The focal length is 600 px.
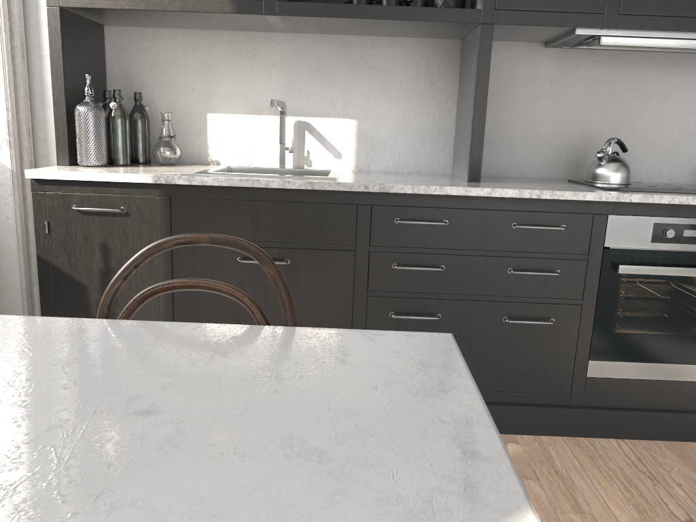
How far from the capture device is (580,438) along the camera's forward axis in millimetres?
2328

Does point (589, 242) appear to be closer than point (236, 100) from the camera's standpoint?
Yes

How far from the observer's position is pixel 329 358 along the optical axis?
0.94 metres

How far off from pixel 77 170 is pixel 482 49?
5.09 ft

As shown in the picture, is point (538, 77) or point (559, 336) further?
point (538, 77)

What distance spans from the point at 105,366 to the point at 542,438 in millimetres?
1892

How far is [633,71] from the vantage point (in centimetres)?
263

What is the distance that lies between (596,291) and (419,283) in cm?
66

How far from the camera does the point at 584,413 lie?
7.60 ft

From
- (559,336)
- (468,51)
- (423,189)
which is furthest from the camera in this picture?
(468,51)

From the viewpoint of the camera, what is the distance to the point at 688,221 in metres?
2.17

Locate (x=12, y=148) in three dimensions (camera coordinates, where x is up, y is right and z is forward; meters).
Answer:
(0.51, -1.45, 2.61)

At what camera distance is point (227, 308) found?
2.26m

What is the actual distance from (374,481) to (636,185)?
87.4 inches

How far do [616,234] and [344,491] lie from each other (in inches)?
74.5

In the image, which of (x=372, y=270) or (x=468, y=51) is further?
(x=468, y=51)

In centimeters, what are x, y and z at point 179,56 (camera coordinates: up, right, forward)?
(92, -74, 264)

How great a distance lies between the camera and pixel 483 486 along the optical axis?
0.61 metres

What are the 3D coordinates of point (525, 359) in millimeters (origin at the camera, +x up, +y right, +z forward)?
(-353, 671, 2285)

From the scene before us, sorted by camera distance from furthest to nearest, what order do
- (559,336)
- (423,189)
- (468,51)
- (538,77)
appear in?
(538,77) → (468,51) → (559,336) → (423,189)

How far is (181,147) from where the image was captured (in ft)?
8.95

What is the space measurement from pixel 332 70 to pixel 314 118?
0.22 m

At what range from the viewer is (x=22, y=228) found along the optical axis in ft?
8.94
